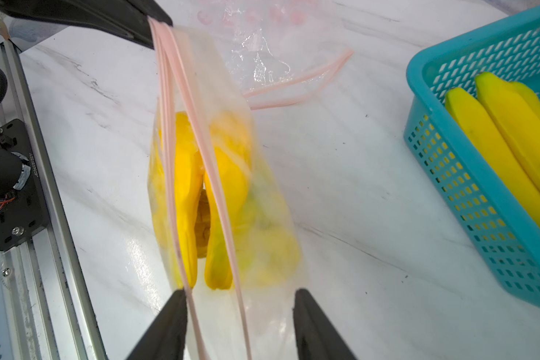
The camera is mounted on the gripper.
- Sideways adjustment for the metal rail located at x=51, y=178?
- left 0.288 m
- Is the gripper going to be short of the metal rail located at x=51, y=178 even after moving 0.1 m in the direction it points?
- yes
